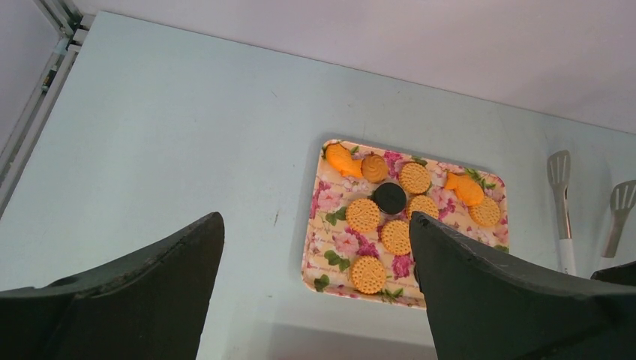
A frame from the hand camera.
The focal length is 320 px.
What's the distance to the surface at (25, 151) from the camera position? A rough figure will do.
Around 42 cm.
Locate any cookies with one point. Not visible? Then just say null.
(395, 236)
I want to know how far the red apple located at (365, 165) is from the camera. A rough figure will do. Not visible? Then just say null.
null
